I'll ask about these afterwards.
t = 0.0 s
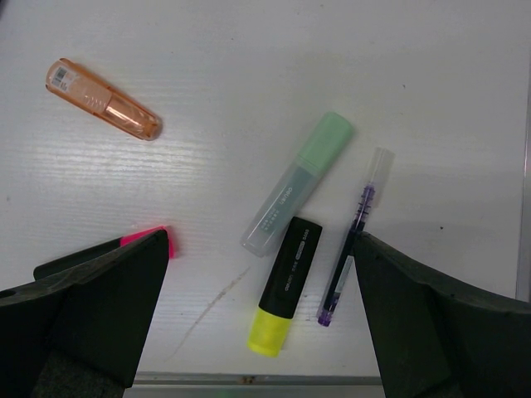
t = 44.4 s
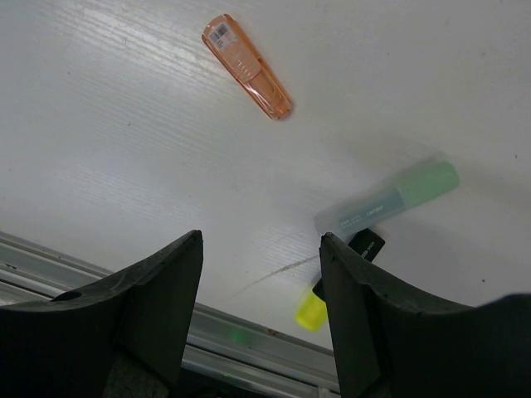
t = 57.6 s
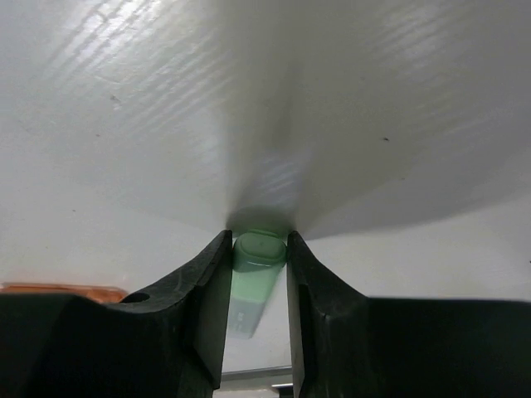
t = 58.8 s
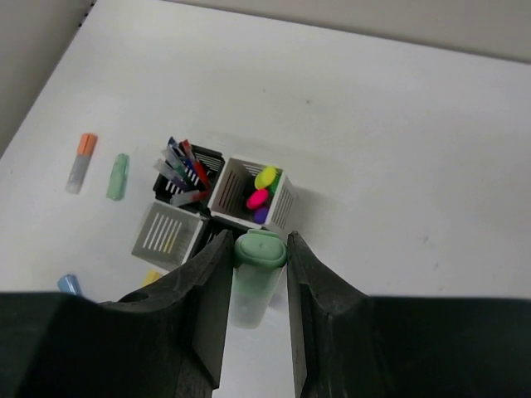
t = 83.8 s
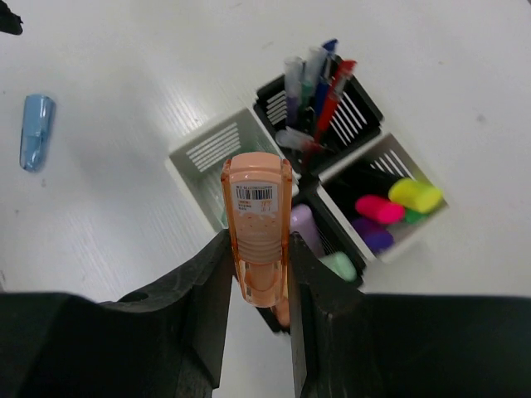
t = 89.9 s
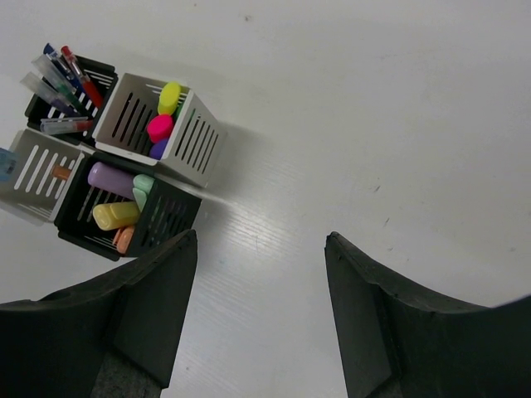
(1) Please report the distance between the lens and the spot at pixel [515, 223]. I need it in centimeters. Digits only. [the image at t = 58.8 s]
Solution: 41.6
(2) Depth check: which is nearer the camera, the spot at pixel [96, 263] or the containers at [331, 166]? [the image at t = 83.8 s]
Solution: containers at [331, 166]
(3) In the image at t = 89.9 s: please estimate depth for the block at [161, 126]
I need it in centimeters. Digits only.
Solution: 30.4
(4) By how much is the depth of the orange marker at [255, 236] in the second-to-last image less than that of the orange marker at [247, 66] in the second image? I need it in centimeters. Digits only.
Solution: 10.7
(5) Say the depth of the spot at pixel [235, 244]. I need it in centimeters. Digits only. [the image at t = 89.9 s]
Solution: 36.9
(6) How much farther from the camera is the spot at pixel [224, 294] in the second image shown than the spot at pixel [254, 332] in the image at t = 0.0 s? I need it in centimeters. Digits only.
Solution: 6.0
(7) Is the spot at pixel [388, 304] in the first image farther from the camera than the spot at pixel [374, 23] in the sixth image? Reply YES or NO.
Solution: NO.
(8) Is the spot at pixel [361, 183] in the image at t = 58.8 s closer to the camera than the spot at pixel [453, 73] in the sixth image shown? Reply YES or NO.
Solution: NO.
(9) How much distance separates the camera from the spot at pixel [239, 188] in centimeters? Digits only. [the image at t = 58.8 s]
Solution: 47.4
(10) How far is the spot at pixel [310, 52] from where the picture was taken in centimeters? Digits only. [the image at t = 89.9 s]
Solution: 40.0
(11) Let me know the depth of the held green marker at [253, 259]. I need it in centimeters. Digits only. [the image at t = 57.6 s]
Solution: 13.7
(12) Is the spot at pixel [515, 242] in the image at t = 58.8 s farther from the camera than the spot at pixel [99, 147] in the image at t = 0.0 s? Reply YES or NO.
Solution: YES.
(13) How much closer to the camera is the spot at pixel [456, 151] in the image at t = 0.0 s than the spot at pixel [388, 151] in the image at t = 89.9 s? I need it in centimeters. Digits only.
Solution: 11.1
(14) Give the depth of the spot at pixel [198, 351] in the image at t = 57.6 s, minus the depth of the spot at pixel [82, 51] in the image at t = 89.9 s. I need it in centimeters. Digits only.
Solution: -39.3
